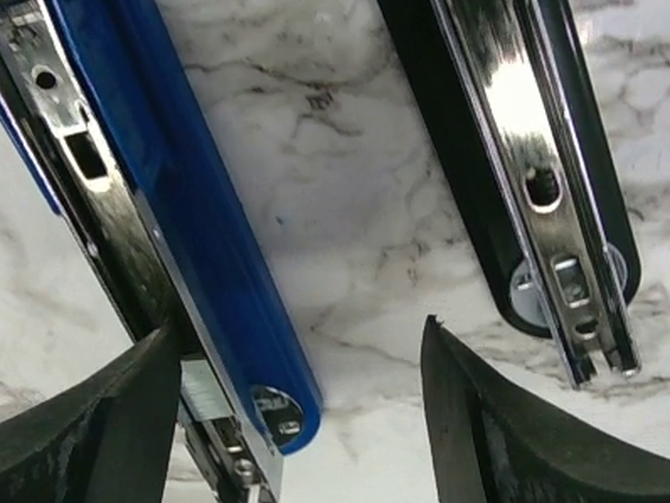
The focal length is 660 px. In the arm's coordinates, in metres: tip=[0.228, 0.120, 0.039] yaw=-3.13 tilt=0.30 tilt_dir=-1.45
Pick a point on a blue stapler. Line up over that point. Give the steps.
Blue stapler: at (44, 0)
Going straight down, the gripper lands at: (307, 272)
Gap right in the image ~ -0.040 m
Gap up in the image ~ 0.073 m
Image right, in the arm's axes = (cos(yaw), sin(yaw)) = (cos(-3.13), sin(-3.13)) = (-1.000, -0.012)
Image up, in the arm's axes = (-sin(yaw), cos(yaw)) = (0.012, -1.000)
Move = gap right * image right + gap up * image up = -0.040 * (-1.000, -0.012) + 0.073 * (0.012, -1.000) = (0.041, -0.073) m
Target = tip + move = (0.228, 0.120) + (0.041, -0.073) = (0.269, 0.047) m
Length of the move = sqrt(0.041**2 + (-0.073)**2) = 0.084 m
Already lined up (within 0.02 m)? 0.084 >= 0.02, so no
